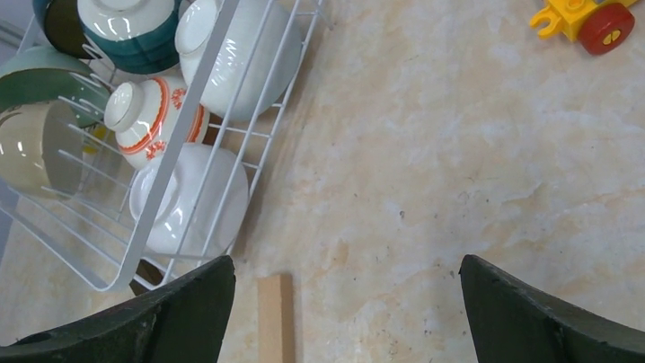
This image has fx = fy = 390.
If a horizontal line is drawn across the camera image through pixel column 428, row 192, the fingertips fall below it.
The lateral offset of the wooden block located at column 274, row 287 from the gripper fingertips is 6 centimetres to the left.
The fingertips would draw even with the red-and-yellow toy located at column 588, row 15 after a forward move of 15 centimetres.
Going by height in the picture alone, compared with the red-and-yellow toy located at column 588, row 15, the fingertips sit lower.
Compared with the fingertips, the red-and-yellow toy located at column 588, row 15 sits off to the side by 14 centimetres to the right.
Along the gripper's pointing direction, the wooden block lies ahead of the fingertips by 7 centimetres.
